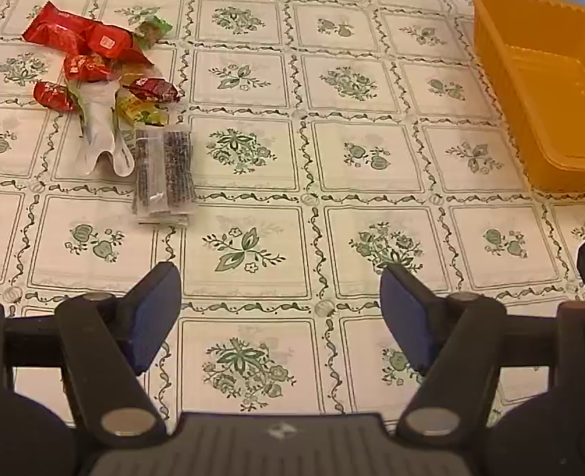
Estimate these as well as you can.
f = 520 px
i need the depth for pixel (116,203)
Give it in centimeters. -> 35.8 centimeters
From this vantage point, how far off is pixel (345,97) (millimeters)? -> 452 millimeters
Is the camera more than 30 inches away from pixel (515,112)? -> no
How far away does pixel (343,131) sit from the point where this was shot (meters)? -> 0.430 meters
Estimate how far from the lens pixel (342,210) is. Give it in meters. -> 0.386 meters
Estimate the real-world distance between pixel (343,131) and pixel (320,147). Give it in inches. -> 1.2 inches
